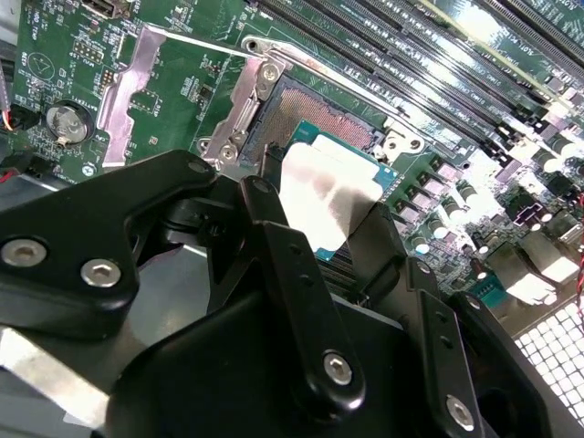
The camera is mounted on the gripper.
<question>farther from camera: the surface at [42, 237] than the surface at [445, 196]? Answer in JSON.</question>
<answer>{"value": false}</answer>
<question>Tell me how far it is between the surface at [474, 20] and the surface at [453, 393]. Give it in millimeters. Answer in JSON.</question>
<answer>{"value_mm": 150}</answer>
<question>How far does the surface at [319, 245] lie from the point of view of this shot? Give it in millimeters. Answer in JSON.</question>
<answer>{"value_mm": 164}</answer>
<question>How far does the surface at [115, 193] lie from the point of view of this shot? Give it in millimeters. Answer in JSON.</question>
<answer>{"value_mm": 81}</answer>
